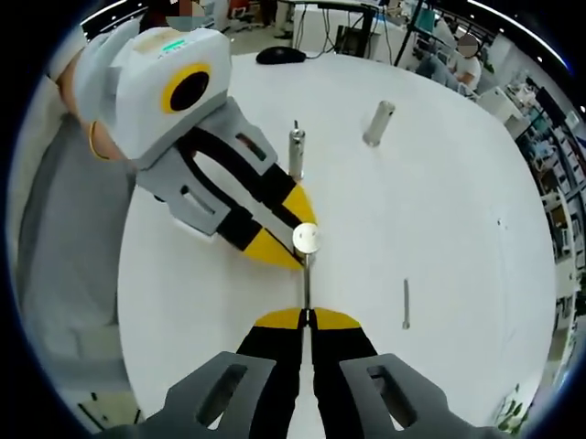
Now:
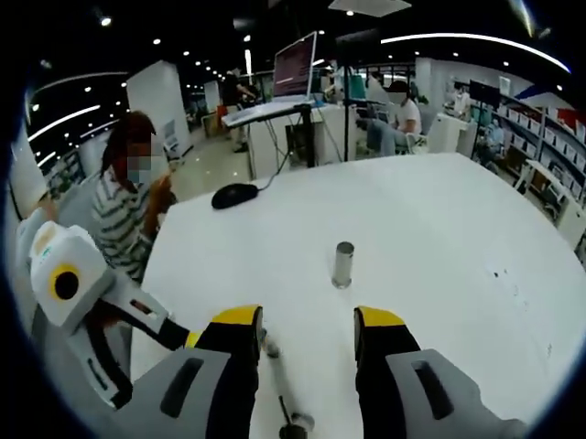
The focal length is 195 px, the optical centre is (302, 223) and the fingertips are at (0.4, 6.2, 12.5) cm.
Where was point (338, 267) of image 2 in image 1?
[374, 122]
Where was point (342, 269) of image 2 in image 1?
[378, 124]
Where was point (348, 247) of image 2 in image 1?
[389, 105]
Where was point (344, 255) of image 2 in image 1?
[385, 109]
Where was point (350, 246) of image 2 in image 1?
[391, 106]
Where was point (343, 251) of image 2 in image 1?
[384, 108]
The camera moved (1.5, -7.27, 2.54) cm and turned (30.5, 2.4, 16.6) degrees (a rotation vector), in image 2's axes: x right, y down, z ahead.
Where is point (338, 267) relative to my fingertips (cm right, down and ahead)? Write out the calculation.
Match in image 1: (374, 122)
Lens distortion: too large to triangulate
Depth ≈ 21.8 cm
Right of the camera ≈ 4.2 cm
Down from the camera ≈ 5.1 cm
Offset = (right, down, depth) - fingertips = (4.2, 5.1, 21.8) - (0.4, 6.2, 12.5) = (3.8, -1.1, 9.3) cm
Between the fingers? no
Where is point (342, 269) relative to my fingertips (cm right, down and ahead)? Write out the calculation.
Match in image 1: (378, 124)
Lens distortion: too large to triangulate
Depth ≈ 21.5 cm
Right of the camera ≈ 4.7 cm
Down from the camera ≈ 5.3 cm
Offset = (right, down, depth) - fingertips = (4.7, 5.3, 21.5) - (0.4, 6.2, 12.5) = (4.3, -0.9, 9.0) cm
Between the fingers? no
